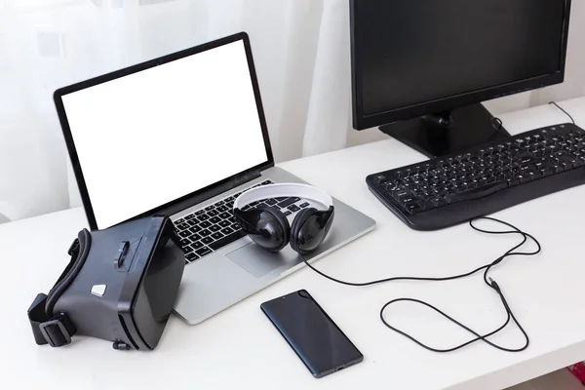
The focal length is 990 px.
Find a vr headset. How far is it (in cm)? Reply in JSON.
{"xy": [114, 287], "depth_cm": 125.1}
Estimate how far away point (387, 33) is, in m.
1.590
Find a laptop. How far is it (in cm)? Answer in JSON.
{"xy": [188, 165], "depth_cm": 152.0}
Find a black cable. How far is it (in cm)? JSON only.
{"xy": [463, 275], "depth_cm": 138.8}
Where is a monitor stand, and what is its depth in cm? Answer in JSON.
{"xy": [448, 131], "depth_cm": 174.4}
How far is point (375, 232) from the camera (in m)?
1.487
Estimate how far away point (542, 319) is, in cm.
131.0
